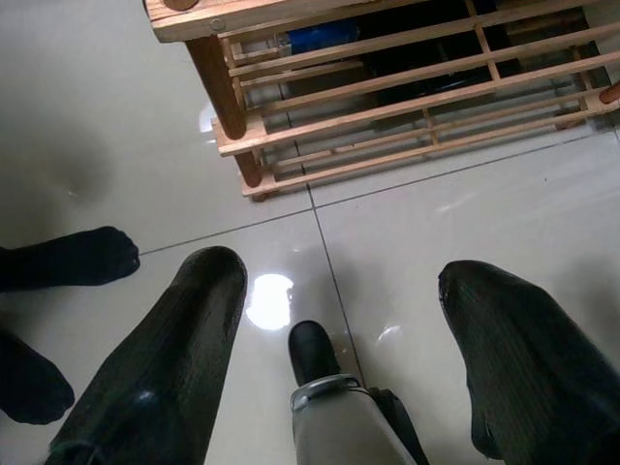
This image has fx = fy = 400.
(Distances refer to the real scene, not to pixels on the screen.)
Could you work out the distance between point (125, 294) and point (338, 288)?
351 mm
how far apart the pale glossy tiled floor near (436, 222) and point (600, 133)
342 mm
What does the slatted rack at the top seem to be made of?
Light brown wood
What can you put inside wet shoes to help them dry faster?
Crumpled newspaper
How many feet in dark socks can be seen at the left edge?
There are two feet in dark socks.
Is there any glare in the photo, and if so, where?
Yes, there is a bright white reflection on the floor near the middle.
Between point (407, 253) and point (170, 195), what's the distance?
419 mm
